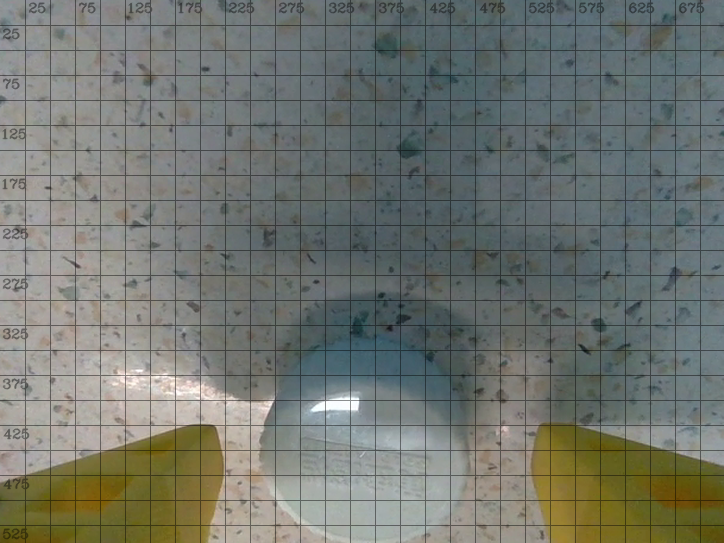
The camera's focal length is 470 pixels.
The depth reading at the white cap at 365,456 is 3.3 inches.
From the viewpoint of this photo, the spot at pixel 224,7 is 3.1 inches away.
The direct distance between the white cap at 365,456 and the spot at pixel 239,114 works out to 2.6 inches.
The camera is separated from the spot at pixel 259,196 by 3.5 inches.
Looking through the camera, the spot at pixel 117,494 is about 2.6 inches away.
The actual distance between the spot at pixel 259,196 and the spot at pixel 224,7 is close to 1.3 inches.
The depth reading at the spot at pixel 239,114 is 3.3 inches.
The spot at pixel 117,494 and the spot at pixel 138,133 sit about 2.4 inches from each other.
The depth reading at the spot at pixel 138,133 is 3.4 inches.
